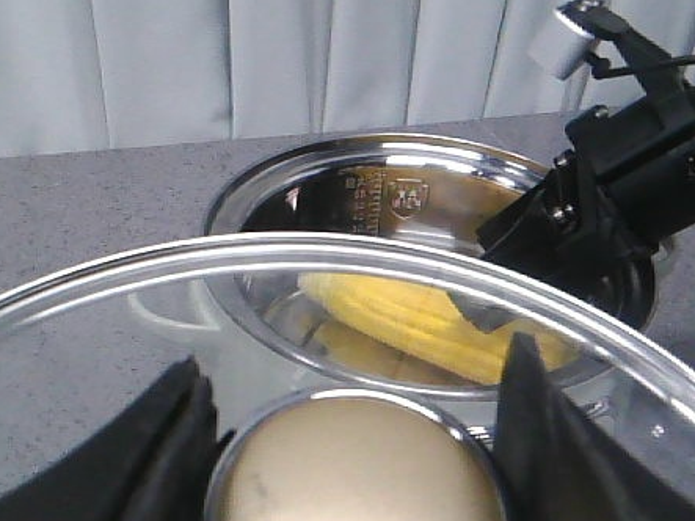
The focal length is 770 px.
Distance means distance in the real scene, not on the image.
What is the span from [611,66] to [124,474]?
317 millimetres

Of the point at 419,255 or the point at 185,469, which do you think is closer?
the point at 185,469

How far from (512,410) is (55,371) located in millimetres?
443

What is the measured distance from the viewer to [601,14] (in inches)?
13.27

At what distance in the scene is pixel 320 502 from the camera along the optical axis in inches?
3.75

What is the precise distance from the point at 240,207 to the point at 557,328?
0.266 metres

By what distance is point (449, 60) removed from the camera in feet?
2.616

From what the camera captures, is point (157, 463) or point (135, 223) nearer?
point (157, 463)

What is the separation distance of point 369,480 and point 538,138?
2.519ft

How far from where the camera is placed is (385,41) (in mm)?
768

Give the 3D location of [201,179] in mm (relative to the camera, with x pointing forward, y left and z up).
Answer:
(706, 133, 74)

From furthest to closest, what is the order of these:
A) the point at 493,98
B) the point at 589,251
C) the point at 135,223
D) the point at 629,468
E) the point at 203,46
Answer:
the point at 493,98 > the point at 203,46 > the point at 135,223 > the point at 589,251 > the point at 629,468

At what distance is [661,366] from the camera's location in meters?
0.177

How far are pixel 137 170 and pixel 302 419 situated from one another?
2.123ft

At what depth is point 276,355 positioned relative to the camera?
34.5 cm

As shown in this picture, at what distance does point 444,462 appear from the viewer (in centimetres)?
10.0

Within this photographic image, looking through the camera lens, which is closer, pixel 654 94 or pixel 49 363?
pixel 654 94

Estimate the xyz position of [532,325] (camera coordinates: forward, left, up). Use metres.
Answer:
(0.192, -0.046, -0.016)

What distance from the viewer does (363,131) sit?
0.813 meters

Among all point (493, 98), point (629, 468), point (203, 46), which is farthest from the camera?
point (493, 98)

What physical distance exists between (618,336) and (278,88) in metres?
0.612

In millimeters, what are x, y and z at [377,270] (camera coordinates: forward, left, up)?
(218, -8, -3)

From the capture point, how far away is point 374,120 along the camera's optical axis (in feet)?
2.684
